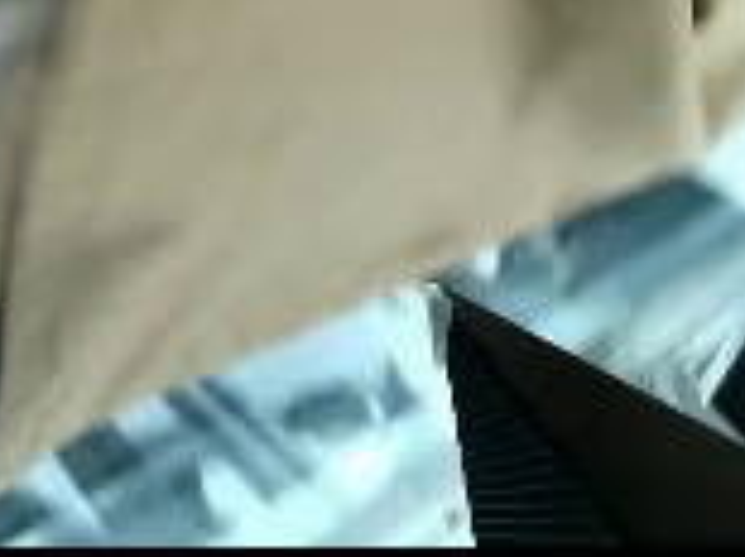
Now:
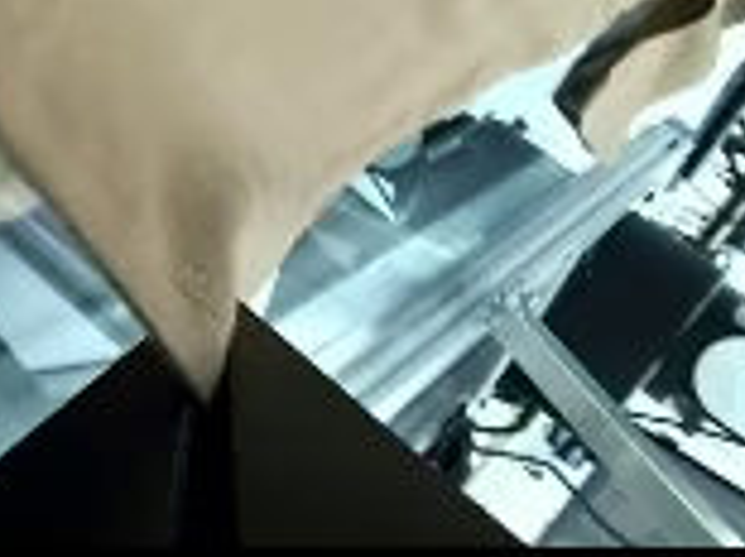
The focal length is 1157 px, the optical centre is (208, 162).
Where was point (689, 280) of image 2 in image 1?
out of view
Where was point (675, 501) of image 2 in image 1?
out of view
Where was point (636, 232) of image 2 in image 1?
out of view
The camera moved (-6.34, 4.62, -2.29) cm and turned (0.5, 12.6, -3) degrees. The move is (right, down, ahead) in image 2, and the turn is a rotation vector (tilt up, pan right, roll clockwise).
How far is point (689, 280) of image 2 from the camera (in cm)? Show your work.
In image 1: out of view, so can't triangulate
Estimated depth ≈ 68.6 cm
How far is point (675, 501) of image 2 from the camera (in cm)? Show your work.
In image 1: out of view, so can't triangulate
Estimated depth ≈ 49.4 cm
